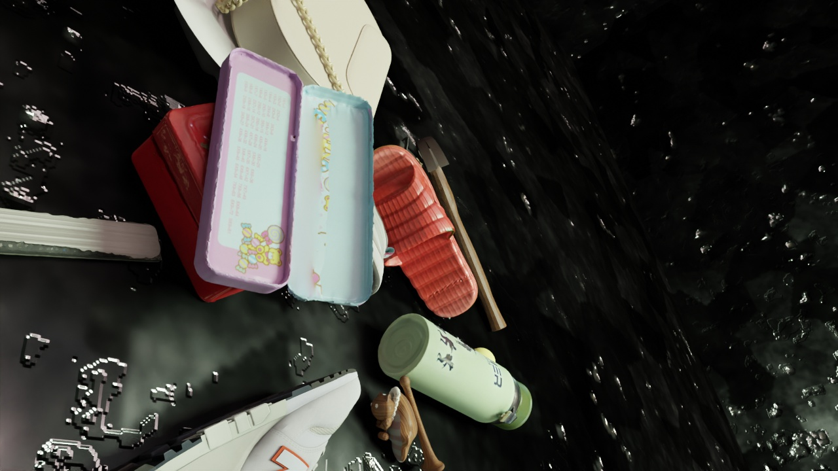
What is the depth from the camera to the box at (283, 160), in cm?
51.6
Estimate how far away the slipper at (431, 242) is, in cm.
77.1
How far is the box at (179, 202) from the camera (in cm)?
55.1
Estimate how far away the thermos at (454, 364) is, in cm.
73.1
